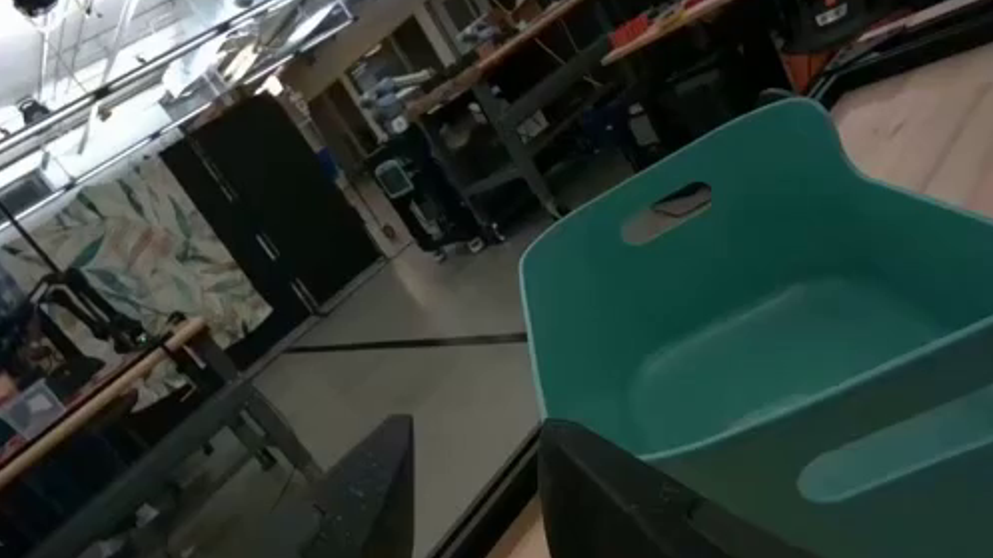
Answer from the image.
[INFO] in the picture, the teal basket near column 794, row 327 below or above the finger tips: Above.
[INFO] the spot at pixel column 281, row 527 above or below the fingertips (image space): Below.
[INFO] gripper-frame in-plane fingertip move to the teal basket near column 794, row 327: Right: 20.7 cm, then down: 7.0 cm.
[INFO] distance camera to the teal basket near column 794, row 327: 38.3 cm.
